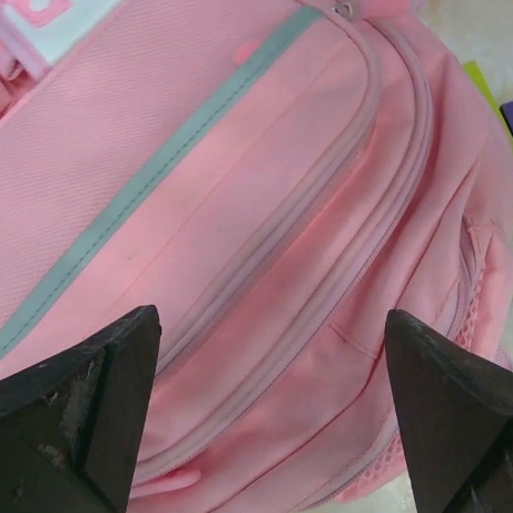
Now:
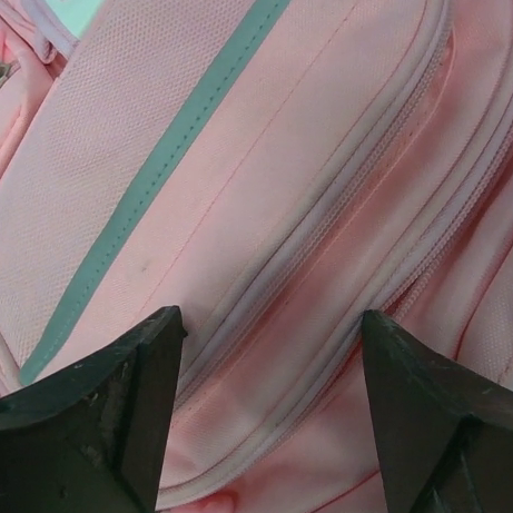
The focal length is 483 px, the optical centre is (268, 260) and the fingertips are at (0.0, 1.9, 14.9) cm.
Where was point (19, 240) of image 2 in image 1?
out of view
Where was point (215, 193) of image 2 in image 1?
[201, 198]
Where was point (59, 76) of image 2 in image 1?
[30, 92]
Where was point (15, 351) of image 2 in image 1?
out of view
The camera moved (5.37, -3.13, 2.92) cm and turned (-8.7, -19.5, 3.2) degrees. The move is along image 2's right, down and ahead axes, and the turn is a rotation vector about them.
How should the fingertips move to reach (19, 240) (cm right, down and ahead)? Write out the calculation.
Same point in image 1: out of view, so can't triangulate
Estimated depth ≈ 20.1 cm
Right of the camera = (x − centre x) × depth / focal length = (19 − 268) × 20.1 / 483 = -10.4 cm
Down from the camera = (y − centre y) × depth / focal length = (240 − 260) × 20.1 / 483 = -0.8 cm
Offset = (right, down, depth) − fingertips = (-10.4, -0.8, 20.1) − (0.0, 1.9, 14.9) = (-10.4, -2.7, 5.2) cm
Would the fingertips close on that exact spot? no
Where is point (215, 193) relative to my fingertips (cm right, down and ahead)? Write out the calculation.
Same point in image 1: (201, 198)
Lens distortion: small
Corrected for the turn = (201, 198) rotated by (8.7, 19.5, -3.2) degrees = (362, 119)
Parallax in x = 362 − 215 = 147 px
Pixels from centre = 362 − 268 = 94 px
Depth = (focal length × move right − pixels from centre × move ahead) / parallax = (483 × 5.37 − 94 × 2.92) / 147 = (2593.71 − 274.48) / 147 = 2319.23 / 147 = 15.8 cm
Right of the camera = (x − centre x) × depth / focal length = (215 − 268) × 15.8 / 483 = -1.7 cm
Down from the camera = (y − centre y) × depth / focal length = (193 − 260) × 15.8 / 483 = -2.2 cm
Offset = (right, down, depth) − fingertips = (-1.7, -2.2, 15.8) − (0.0, 1.9, 14.9) = (-1.7, -4.1, 0.9) cm
Would the fingertips close on that exact spot? no
